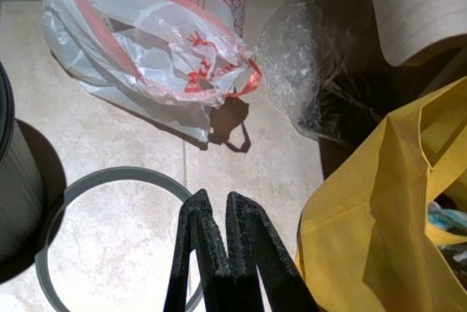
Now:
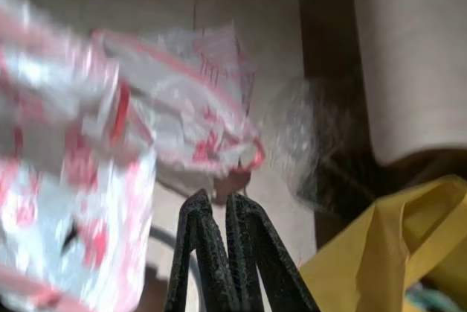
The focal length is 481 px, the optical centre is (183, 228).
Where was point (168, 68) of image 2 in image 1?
out of view
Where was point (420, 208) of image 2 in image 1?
[438, 116]
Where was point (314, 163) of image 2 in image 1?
[315, 89]
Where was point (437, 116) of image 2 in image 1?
[457, 1]
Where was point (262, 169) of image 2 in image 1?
[260, 98]
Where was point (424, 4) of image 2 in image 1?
out of view
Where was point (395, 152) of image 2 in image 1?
[409, 50]
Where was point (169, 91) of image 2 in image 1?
[154, 21]
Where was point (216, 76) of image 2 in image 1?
out of view
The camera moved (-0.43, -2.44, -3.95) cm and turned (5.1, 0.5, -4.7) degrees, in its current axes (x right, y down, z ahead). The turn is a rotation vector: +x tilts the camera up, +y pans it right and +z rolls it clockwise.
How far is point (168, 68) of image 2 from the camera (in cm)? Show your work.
Same point in image 1: out of view, so can't triangulate
Estimated depth ~ 73.4 cm
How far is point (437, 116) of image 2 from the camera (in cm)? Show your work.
Same point in image 1: (457, 1)
Lens distortion: too large to triangulate
Estimated depth ~ 40.9 cm
